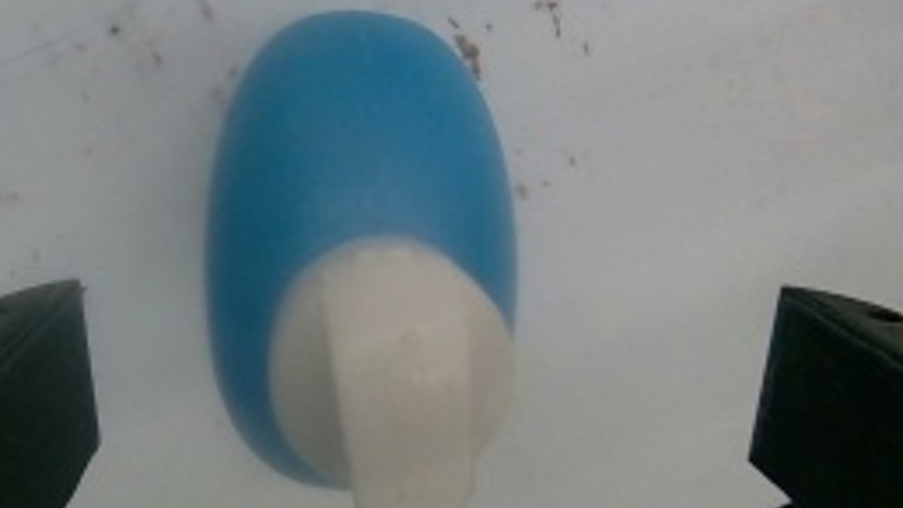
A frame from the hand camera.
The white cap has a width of 33 mm.
